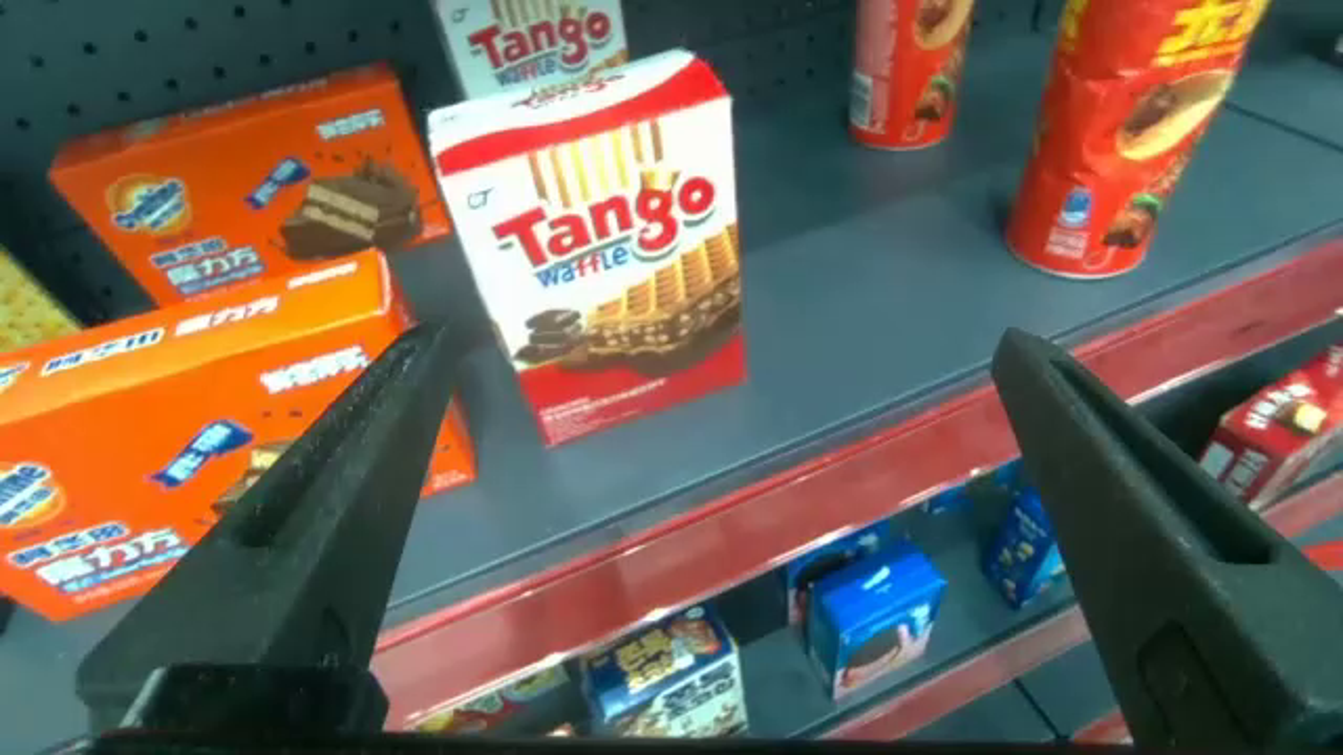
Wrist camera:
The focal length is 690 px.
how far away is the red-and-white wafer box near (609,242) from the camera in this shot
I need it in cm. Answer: 24.6
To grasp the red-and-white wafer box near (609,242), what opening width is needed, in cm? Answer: 9.9
